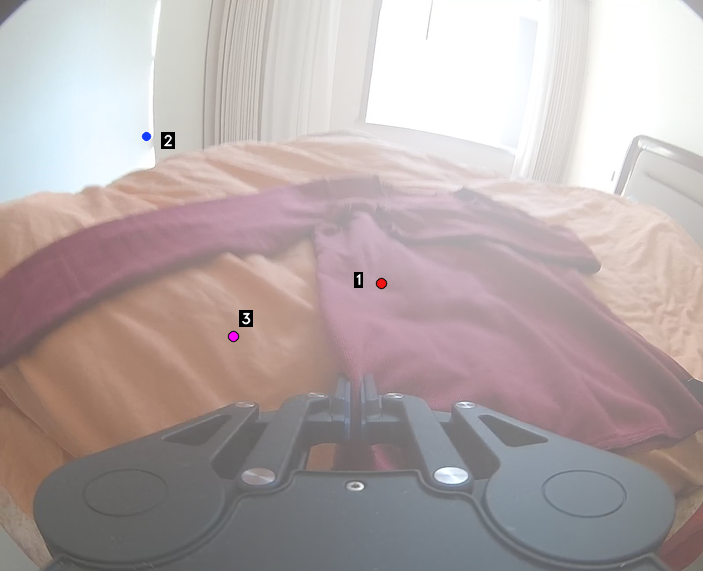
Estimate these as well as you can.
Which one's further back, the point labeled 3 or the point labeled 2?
The point labeled 2.
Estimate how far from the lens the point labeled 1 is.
29.2 cm.
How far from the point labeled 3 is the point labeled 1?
14.3 cm.
